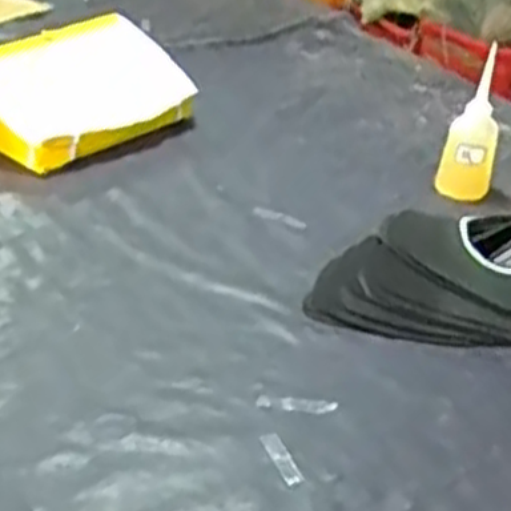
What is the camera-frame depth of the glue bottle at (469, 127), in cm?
115.6
